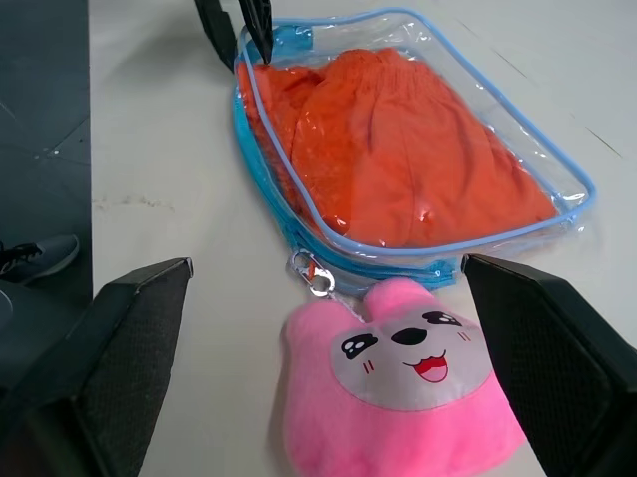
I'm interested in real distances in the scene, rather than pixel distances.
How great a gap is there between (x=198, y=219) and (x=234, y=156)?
5.9 centimetres

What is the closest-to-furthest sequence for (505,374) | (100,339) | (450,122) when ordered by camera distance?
1. (100,339)
2. (505,374)
3. (450,122)

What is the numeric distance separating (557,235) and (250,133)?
0.208m

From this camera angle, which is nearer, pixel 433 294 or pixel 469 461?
pixel 469 461

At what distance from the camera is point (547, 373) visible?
68 millimetres

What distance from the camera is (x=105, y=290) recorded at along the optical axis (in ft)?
0.238

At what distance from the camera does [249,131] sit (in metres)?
0.272

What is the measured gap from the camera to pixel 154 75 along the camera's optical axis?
1.096ft

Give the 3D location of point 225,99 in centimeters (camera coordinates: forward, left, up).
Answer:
(31.7, 7.5, 11.3)

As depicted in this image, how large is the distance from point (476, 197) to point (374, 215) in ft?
0.221

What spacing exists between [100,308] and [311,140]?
210 mm

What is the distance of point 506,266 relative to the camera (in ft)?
0.283

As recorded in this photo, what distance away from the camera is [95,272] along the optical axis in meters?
0.216

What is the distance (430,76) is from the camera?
31.5 centimetres

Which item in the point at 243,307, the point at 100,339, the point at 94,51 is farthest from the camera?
the point at 94,51

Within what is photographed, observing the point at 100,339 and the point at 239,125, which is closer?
the point at 100,339

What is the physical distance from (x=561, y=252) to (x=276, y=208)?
0.567 ft

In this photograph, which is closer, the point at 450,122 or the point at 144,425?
the point at 144,425

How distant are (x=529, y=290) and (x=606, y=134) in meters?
0.321

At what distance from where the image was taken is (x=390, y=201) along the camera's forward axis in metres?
0.236

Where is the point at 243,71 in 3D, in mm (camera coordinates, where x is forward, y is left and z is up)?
(289, 55, 123)

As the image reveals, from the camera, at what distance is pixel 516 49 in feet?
1.331

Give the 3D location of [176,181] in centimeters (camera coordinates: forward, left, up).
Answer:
(26.1, 9.4, 3.8)
